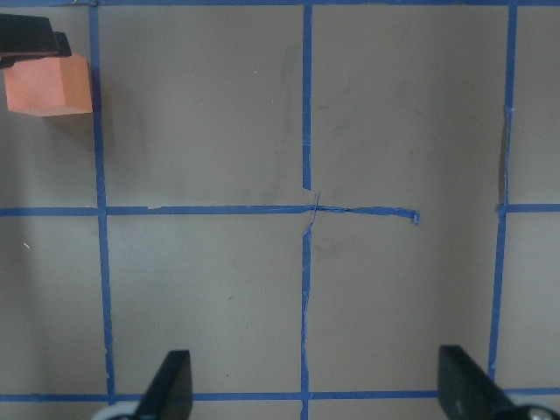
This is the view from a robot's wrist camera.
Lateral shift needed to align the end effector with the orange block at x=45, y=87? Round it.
From here, 25 cm left.

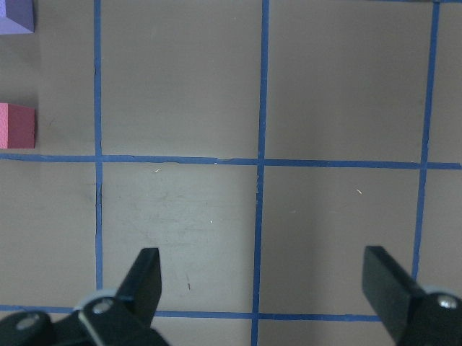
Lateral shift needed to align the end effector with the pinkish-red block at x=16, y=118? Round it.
From here, 32 cm left.

